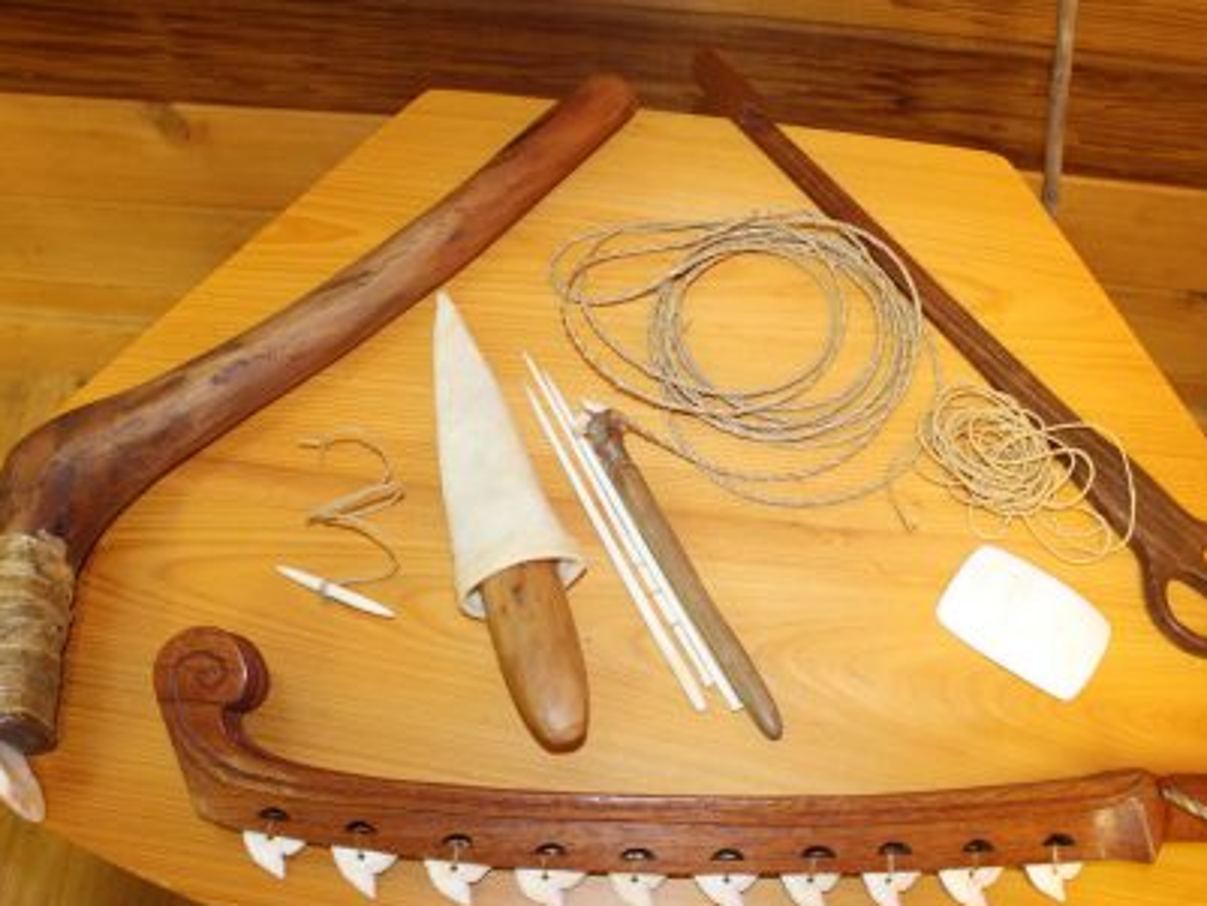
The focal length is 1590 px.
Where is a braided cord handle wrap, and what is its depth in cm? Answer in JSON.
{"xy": [16, 639], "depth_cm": 73.2}
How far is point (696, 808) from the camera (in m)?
0.74
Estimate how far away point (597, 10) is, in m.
1.05
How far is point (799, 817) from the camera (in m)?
0.74
